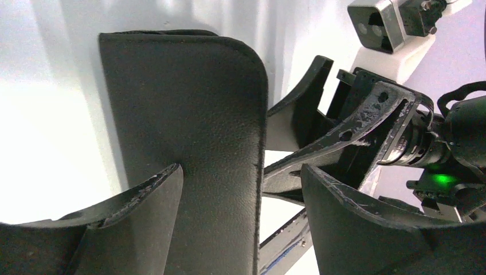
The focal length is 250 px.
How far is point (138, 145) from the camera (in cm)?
15.4
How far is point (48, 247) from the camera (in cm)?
4.9
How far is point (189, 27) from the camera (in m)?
0.18
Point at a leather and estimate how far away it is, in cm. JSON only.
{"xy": [186, 77], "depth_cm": 13.3}
